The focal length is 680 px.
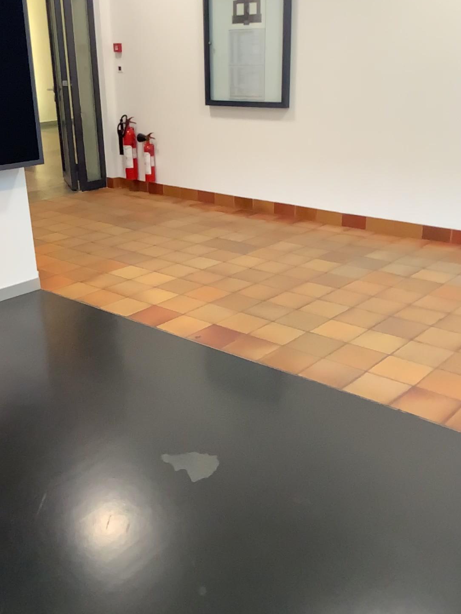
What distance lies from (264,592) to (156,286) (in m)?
2.79

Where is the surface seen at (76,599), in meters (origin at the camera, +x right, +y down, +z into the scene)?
(-0.45, 0.86, 1.97)

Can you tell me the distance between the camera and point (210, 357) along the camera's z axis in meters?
3.56

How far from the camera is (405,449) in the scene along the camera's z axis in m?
2.73

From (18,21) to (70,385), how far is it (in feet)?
6.87

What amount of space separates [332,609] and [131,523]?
73cm

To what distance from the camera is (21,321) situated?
3.99m

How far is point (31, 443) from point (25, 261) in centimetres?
201

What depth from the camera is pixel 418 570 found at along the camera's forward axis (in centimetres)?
210

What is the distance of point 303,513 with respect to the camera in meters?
2.35

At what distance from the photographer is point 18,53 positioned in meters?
3.82

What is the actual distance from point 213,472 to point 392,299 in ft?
7.03

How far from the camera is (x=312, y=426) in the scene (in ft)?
9.51

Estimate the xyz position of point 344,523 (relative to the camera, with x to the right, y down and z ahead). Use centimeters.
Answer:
(39, 73, 231)

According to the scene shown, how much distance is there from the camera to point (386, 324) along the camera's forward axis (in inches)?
155

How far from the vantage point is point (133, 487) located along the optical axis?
248cm

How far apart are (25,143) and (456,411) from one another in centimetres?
282

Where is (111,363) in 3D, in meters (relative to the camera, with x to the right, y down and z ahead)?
(-0.61, 0.29, 3.47)
